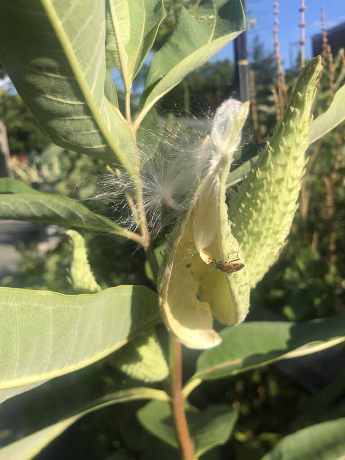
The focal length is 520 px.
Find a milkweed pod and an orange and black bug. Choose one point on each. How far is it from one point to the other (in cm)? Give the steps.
Milkweed pod: pixel (195, 267), depth ≈ 19.6 cm
Orange and black bug: pixel (228, 265), depth ≈ 18.2 cm
Gap in the image plane ≈ 1.1 cm
Depth gap = 19.6 - 18.2 = 1.4 cm
Straight-line distance = sqrt(gap in the image plane^2 + depth gap^2) = sqrt(1.1^2 + 1.4^2) = 1.8 cm
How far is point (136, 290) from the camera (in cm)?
20.6
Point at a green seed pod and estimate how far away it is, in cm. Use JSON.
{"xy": [275, 183], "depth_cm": 19.1}
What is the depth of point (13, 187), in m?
0.26
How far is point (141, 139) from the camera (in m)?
0.21
